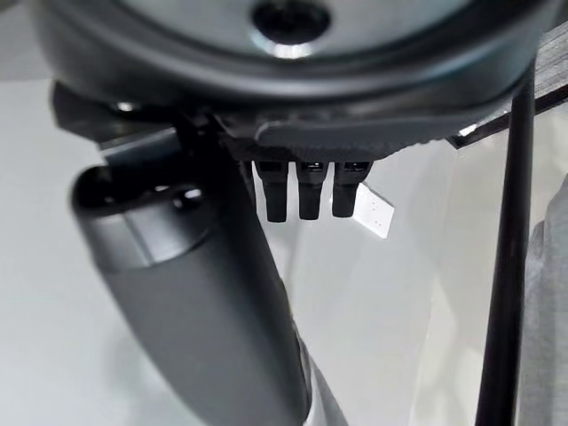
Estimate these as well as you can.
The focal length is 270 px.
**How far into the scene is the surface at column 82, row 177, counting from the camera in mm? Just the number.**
64

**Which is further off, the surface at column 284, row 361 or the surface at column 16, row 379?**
surface at column 16, row 379

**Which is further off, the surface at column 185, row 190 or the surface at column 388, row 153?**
surface at column 388, row 153

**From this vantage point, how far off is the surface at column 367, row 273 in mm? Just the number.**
611

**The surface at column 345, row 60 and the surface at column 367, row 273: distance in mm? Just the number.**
612

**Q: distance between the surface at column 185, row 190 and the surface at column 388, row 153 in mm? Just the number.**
67

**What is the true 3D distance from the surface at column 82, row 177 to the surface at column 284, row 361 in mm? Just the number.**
84

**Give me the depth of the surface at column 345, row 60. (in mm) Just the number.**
45

